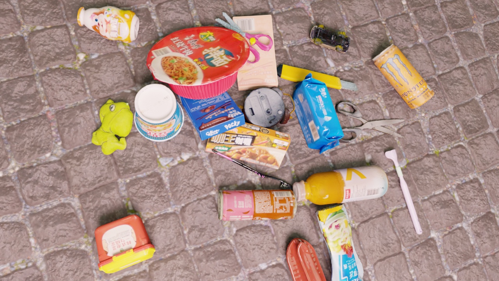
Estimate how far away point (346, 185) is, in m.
0.69
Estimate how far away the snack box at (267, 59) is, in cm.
75.5
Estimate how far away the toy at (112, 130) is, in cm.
67.8
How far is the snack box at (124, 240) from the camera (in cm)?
62.9
